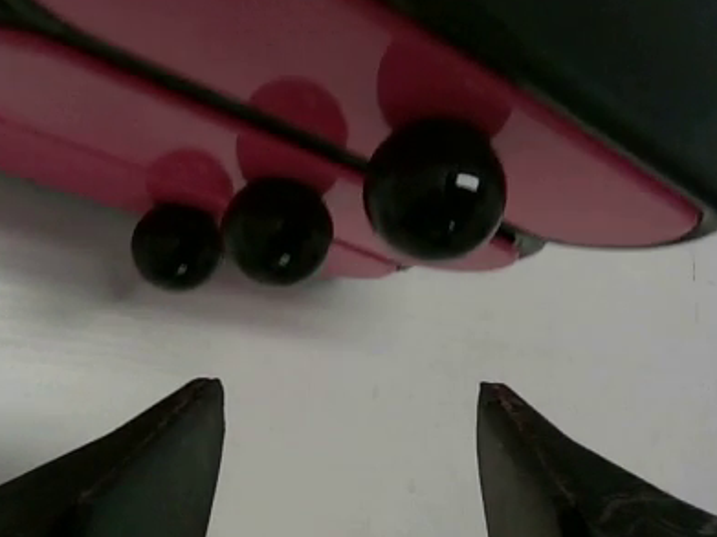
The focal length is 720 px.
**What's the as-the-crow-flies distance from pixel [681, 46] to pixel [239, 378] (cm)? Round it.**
20 cm

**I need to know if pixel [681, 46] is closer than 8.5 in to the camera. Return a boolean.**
true

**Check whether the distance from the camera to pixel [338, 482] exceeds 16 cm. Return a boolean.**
true

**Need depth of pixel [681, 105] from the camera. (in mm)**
161 mm

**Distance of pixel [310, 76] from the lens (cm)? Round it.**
14 cm

